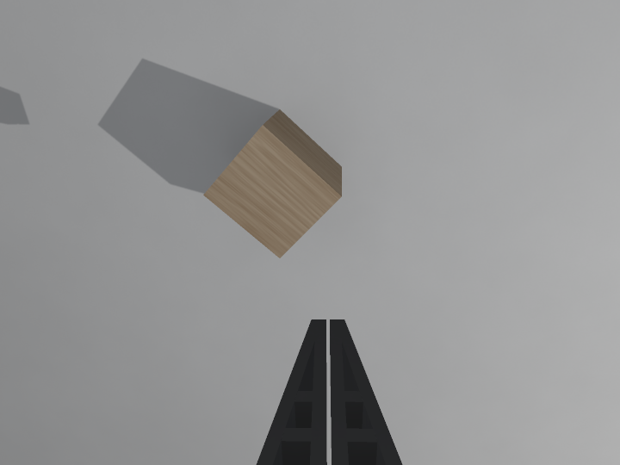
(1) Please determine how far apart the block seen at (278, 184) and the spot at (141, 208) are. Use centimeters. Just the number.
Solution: 9.5
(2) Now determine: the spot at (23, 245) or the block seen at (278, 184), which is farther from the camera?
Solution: spot at (23, 245)
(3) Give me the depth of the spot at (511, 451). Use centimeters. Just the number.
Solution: 26.8
